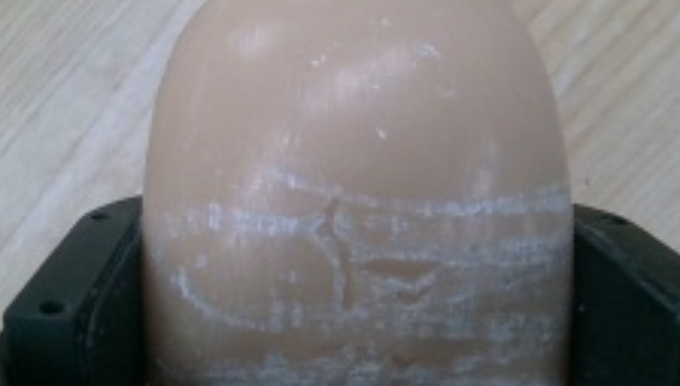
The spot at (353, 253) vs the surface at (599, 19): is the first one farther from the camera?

no

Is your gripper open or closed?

Open, with jaws apart

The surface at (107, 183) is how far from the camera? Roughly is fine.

Approximately 13 centimeters.

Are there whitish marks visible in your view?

Yes

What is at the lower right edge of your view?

A black gripper jaw

